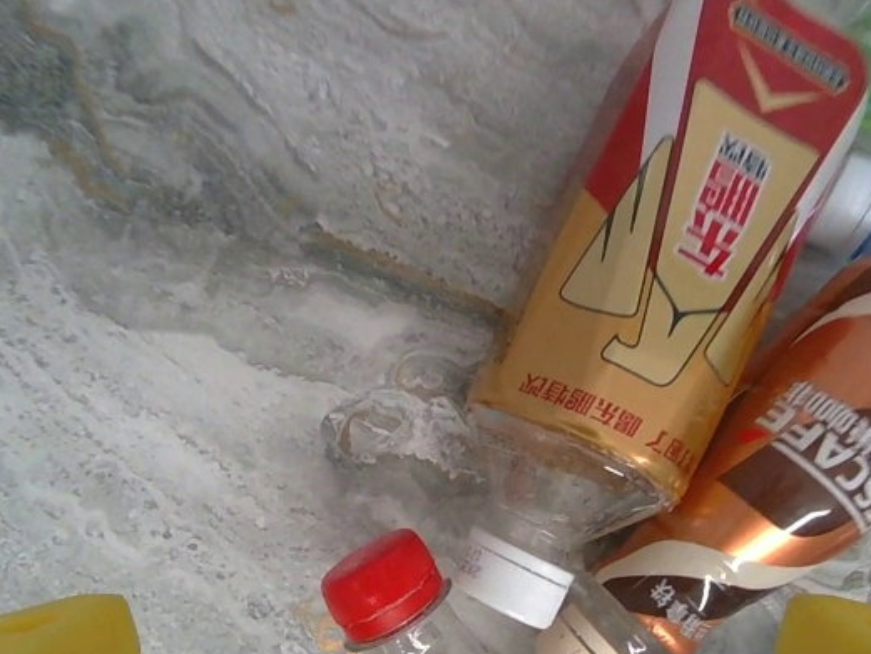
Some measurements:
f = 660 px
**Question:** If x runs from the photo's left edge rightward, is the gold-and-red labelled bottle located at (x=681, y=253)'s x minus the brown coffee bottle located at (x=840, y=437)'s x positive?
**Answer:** no

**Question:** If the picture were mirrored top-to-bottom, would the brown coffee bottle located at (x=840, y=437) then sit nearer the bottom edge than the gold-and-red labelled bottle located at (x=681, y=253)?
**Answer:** no

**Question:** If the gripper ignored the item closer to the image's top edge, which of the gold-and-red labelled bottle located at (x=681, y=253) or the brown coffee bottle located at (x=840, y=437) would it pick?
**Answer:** the brown coffee bottle

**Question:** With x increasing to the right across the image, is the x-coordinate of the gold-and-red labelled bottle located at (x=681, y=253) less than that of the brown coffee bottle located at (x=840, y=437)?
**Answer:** yes

